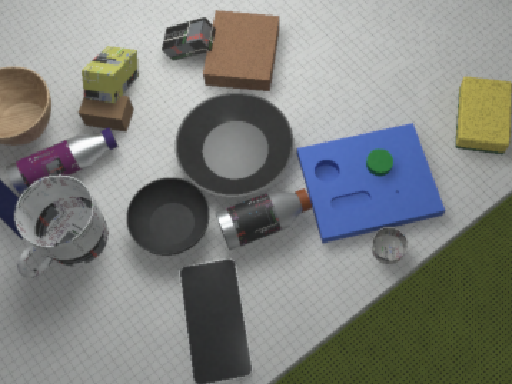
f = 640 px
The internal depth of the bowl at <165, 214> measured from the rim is 3 centimetres.
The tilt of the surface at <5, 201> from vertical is 31 degrees.
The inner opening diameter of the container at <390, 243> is 4 centimetres.
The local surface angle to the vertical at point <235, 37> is 90 degrees.
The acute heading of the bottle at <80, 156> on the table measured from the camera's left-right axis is 26 degrees.
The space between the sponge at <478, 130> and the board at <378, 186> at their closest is 5 centimetres.
